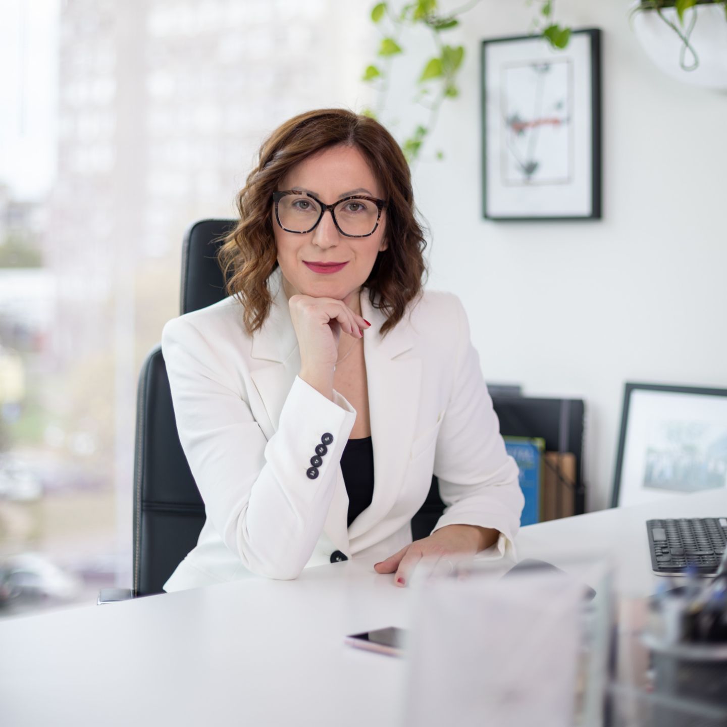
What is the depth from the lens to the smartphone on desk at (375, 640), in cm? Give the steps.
Opposite edges: (345, 637), (402, 646)
True span parallel to the image plane ≈ 6.2 cm
Span in pixels = √((402 − 345)² + (646 − 637)²) = 58 px
Focal length ≈ 910 px
Depth = focal length × true span / span in pixels = 910 × 6.2 / 58 = 97.3 cm
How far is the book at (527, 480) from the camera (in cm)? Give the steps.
Opposite edges: (520, 437), (537, 523)
True span parallel to the image plane ≈ 23.3 cm
Span in pixels = √((537 − 520)² + (523 − 437)²) = 88 px
Depth = focal length × true span / span in pixels = 910 × 23.3 / 88 = 240.9 cm
